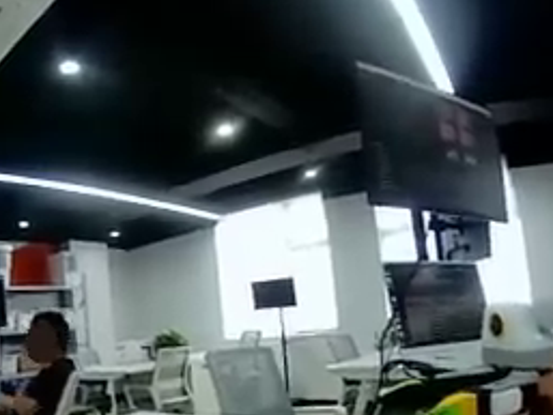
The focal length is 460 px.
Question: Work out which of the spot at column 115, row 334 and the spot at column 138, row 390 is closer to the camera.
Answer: The spot at column 138, row 390, I think.

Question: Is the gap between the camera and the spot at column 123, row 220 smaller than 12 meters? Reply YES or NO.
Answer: YES

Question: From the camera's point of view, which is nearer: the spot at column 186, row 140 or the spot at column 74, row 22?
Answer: The spot at column 74, row 22, I think.

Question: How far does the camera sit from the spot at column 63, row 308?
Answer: Roughly 5.34 meters.

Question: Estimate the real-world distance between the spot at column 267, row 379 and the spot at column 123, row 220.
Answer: 4.32 meters or so.

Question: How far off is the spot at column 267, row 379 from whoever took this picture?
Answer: Around 2.07 meters.

